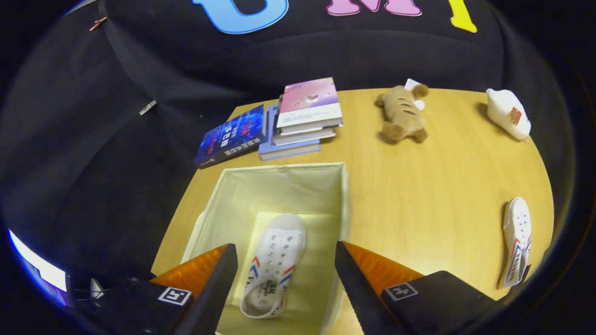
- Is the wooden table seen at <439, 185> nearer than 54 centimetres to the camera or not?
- Yep.
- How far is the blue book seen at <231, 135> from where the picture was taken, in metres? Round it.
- Approximately 0.57 metres.
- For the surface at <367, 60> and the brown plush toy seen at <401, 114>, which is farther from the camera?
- The surface at <367, 60> lies farther out.
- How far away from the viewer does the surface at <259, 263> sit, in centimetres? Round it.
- Roughly 30 centimetres.
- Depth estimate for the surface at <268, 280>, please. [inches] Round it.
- Depth: 11 inches.
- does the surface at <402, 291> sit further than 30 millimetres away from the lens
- Yep.
